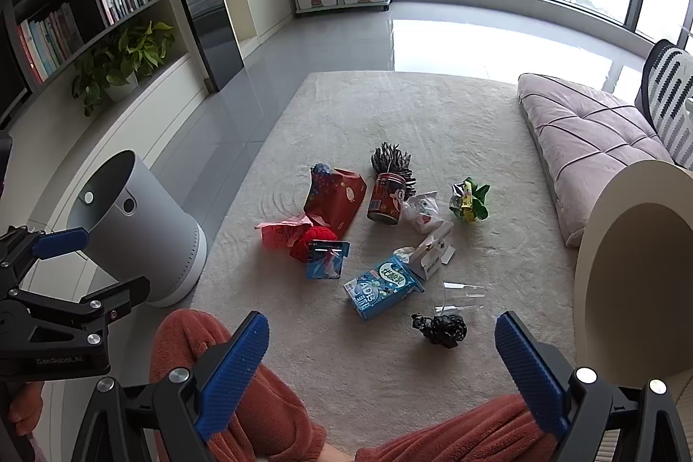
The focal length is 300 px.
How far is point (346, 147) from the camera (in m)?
0.743
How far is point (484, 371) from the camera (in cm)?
43.7
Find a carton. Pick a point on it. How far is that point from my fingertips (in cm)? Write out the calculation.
Where the fingertips would meet: at (383, 316), depth ≈ 12.9 cm
Carton: at (383, 288), depth ≈ 48.8 cm
Ahead = object depth − fingertip depth = 48.8 − 12.9 = 35.9 cm
Right of the fingertips ≈ 0.2 cm
Down from the fingertips ≈ 5.3 cm
Straight-line distance = √(ahead² + right² + down²) = √(35.9² + 0.2² + 5.3²) = 36.3 cm
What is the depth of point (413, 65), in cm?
102.5
